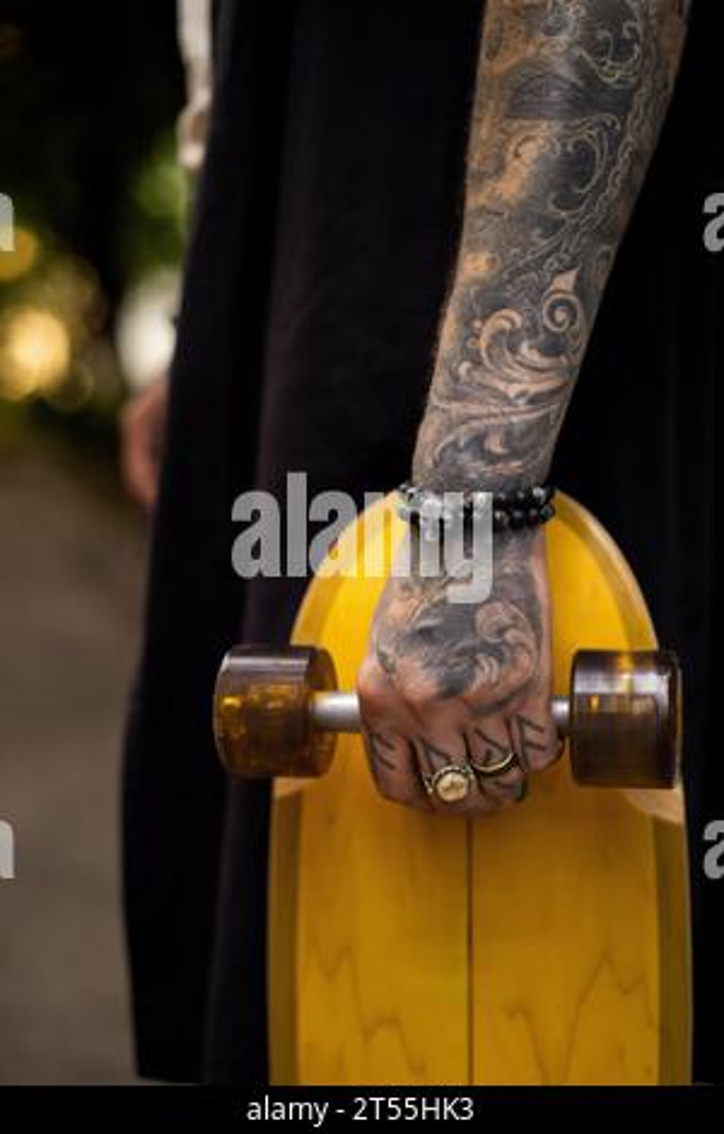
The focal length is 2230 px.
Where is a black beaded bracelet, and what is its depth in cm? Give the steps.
Pixel: (474, 503)
Opposite edges: (401, 505), (553, 507)
Span in pixels = sqrt((553 - 401)**2 + (507 - 505)**2) = 152 px
Actual span ~ 7.2 cm
Distance from the camera = focal length * actual span / span in pixels = 2230 * 7.2 / 152 = 105.6 cm
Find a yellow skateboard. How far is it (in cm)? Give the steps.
Pixel: (486, 889)
Opposite edges: (380, 507), (500, 1082)
Span in pixels = sqrt((500 - 380)**2 + (1082 - 507)**2) = 587 px
Actual span ~ 30.2 cm
Distance from the camera = focal length * actual span / span in pixels = 2230 * 30.2 / 587 = 114.7 cm
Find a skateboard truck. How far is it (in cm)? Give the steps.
Pixel: (312, 715)
Opposite edges: (215, 710), (679, 720)
Span in pixels = sqrt((679 - 215)**2 + (720 - 710)**2) = 464 px
Actual span ~ 22.0 cm
Distance from the camera = focal length * actual span / span in pixels = 2230 * 22.0 / 464 = 105.7 cm
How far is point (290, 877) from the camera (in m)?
1.173
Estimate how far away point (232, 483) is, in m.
1.289
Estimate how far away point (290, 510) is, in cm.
121.2
